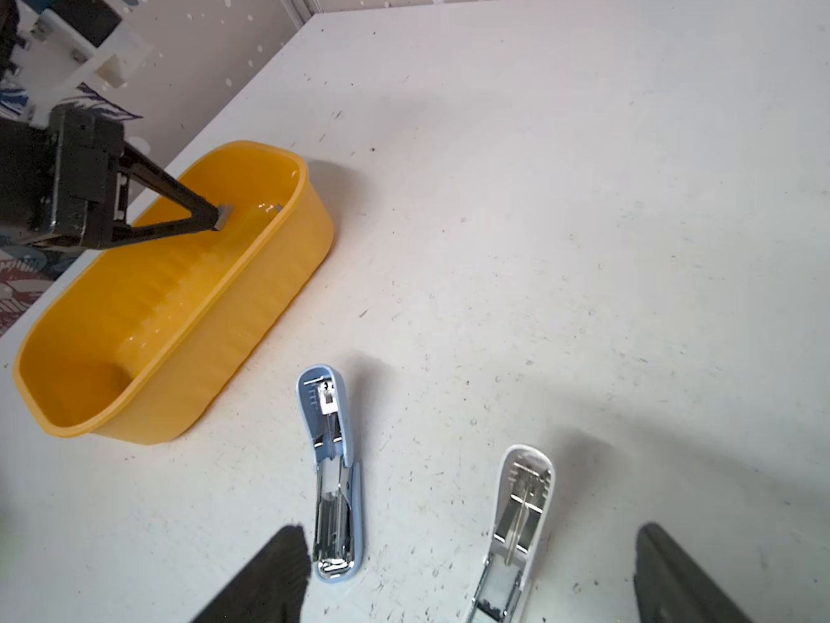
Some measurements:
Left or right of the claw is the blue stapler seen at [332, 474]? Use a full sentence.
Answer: Relative to the gripper, the blue stapler seen at [332, 474] is on the left.
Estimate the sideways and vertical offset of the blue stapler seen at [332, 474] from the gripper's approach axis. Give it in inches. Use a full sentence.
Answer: It's 3.1 inches to the left and 4.4 inches down in the gripper's frame.
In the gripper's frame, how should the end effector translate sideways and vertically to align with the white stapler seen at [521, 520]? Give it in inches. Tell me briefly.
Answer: Shift 1.1 inches to the right and 3.7 inches down.
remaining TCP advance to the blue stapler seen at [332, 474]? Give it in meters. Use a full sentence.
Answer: Moving straight along its axis, the tool tip reaches the level of the blue stapler seen at [332, 474] after 0.121 meters.
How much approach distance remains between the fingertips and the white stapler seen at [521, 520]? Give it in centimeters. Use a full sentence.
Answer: In the gripper's forward direction, the gap from the tips to the white stapler seen at [521, 520] measures 7.8 centimeters.
